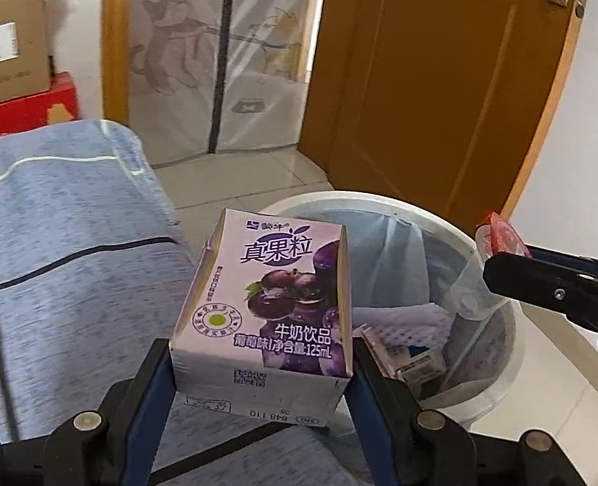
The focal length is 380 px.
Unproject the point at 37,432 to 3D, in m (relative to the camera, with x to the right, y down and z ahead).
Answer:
(-0.130, 0.097, 0.142)

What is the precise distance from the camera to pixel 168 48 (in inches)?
43.33

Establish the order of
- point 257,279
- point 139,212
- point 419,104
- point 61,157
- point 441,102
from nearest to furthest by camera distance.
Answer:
point 257,279 < point 139,212 < point 61,157 < point 441,102 < point 419,104

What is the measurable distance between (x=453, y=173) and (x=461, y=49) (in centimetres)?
29.4

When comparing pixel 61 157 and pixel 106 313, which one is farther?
pixel 61 157

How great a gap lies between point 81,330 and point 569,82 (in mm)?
1201

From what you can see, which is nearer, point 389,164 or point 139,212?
point 139,212

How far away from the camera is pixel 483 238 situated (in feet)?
0.55

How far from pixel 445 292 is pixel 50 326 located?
1.116ft

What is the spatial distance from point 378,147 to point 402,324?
90.3 centimetres

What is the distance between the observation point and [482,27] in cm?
65.9

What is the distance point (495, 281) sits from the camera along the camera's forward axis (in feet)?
0.50

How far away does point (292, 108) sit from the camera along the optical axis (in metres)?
1.54

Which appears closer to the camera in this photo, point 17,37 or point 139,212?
point 139,212

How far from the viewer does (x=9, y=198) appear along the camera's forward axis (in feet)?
0.90

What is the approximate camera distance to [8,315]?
189mm

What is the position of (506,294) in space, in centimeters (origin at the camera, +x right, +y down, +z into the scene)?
(9.1, 2.2, 14.8)

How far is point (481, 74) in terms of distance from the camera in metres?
0.70

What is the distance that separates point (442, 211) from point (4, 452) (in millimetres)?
936

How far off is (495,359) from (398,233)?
0.16 meters

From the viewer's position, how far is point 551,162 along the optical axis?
935 mm

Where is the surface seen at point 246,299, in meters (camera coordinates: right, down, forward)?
(-0.016, 0.017, 0.115)

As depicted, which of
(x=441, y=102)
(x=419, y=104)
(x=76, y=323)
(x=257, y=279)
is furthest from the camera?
(x=419, y=104)
